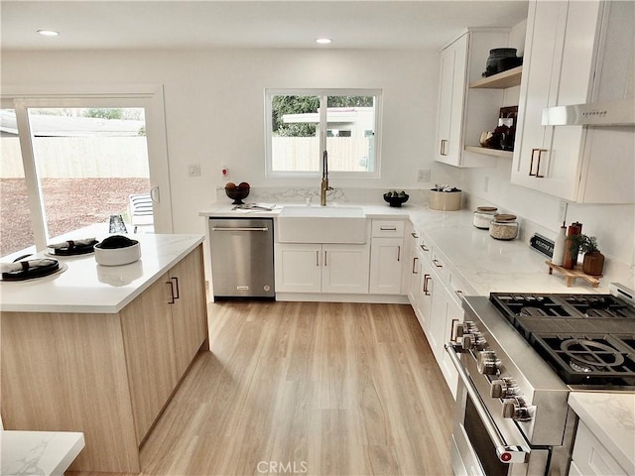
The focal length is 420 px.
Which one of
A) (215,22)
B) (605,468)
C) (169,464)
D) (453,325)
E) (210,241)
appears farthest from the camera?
(210,241)

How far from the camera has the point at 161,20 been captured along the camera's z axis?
2.94m

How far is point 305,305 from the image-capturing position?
391 cm

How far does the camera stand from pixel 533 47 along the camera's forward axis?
6.96 ft

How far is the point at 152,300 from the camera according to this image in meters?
2.12

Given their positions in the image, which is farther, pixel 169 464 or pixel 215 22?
pixel 215 22

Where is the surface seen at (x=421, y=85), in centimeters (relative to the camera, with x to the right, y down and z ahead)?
(100, -146, 402)

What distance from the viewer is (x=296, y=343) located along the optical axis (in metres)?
3.20

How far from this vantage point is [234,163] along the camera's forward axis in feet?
13.9

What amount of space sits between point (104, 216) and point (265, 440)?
340cm

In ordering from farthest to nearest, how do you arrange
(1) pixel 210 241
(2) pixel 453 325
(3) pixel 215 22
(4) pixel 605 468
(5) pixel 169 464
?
(1) pixel 210 241 > (3) pixel 215 22 > (2) pixel 453 325 > (5) pixel 169 464 > (4) pixel 605 468

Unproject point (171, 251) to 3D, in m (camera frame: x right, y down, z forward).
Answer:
(-0.86, 0.08, 2.45)

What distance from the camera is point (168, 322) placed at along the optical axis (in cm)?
232

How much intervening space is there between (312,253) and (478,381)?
2342 mm

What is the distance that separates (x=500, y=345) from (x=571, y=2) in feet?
4.90

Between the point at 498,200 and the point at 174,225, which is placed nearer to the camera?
the point at 498,200

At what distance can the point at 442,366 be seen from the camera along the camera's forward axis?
8.71ft

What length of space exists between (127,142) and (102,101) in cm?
44

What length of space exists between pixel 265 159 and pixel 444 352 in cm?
259

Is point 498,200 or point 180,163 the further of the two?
point 180,163

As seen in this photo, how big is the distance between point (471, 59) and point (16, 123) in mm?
4412

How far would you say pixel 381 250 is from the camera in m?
3.77

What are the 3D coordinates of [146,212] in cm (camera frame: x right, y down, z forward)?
(-184, -27, 450)
